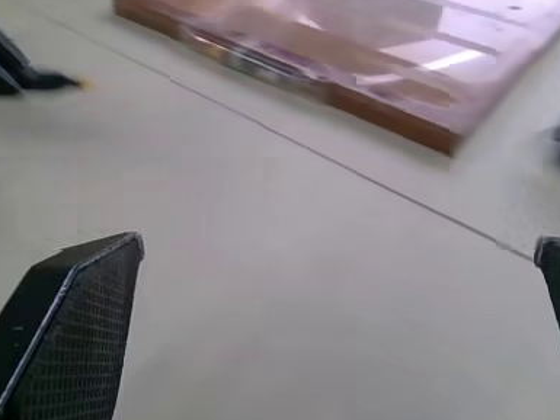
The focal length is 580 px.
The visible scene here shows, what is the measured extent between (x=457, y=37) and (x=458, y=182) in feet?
0.60

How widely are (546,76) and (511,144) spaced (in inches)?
4.35

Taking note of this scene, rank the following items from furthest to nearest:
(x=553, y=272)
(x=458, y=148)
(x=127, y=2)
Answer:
(x=127, y=2), (x=458, y=148), (x=553, y=272)

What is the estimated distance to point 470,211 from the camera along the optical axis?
0.30 metres

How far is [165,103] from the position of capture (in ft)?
1.17

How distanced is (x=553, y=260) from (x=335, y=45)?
1.130ft

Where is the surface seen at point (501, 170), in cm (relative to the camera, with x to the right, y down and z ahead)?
(12.5, -2.2, 32.9)

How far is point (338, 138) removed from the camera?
34.1 centimetres

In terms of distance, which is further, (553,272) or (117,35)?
(117,35)

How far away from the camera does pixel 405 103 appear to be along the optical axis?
35.4 cm

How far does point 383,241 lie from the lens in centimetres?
27.4

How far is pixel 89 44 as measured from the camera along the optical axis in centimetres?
41.3

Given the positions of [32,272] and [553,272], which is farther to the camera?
[553,272]

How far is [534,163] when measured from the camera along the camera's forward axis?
0.34 meters

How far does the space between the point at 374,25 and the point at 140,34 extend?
0.18 metres

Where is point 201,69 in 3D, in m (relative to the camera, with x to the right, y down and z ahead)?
(-0.054, -0.096, 0.393)

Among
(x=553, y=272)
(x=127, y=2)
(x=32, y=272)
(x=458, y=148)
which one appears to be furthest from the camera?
(x=127, y=2)

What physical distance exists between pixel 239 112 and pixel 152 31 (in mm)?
132

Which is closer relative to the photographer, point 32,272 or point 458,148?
point 32,272

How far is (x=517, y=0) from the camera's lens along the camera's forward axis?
0.52 metres

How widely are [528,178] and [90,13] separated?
347mm

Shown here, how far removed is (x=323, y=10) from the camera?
18.56 inches

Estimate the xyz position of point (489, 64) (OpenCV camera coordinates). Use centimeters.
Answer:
(14.9, -10.3, 41.6)
